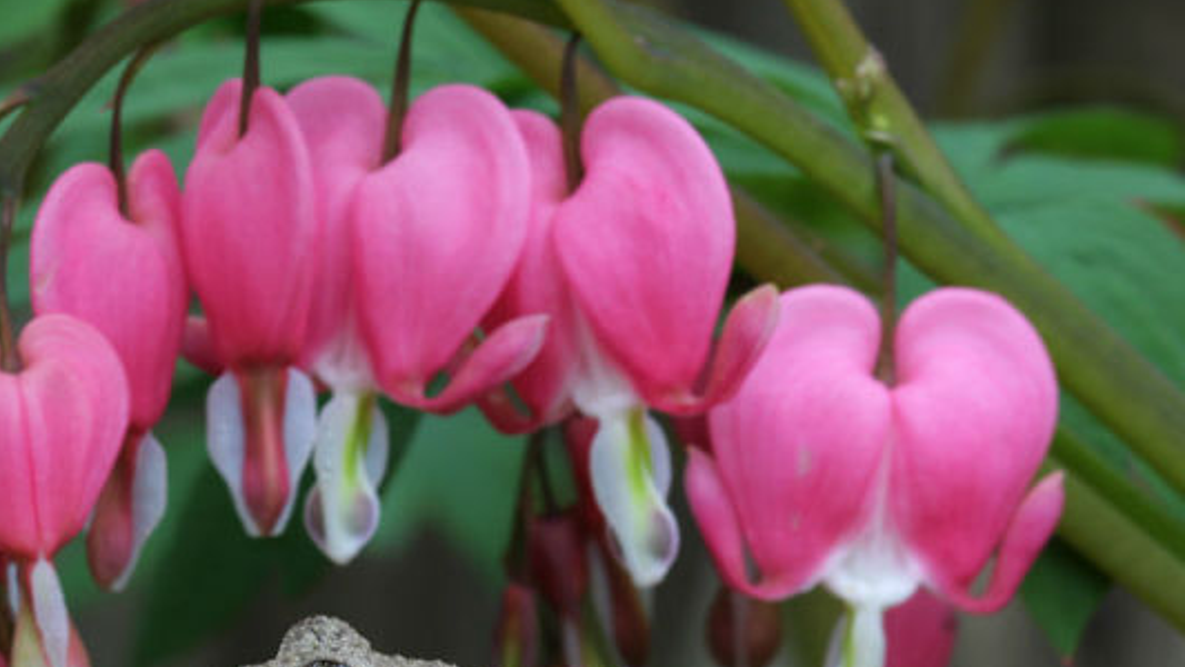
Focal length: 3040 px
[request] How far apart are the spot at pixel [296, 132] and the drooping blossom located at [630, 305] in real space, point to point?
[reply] ~2.5 cm.
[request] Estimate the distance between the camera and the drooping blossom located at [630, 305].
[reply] ~20.5 cm.
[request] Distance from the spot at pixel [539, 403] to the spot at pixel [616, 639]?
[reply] ~3.0 cm.
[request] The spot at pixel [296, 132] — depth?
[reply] ~20.4 cm.
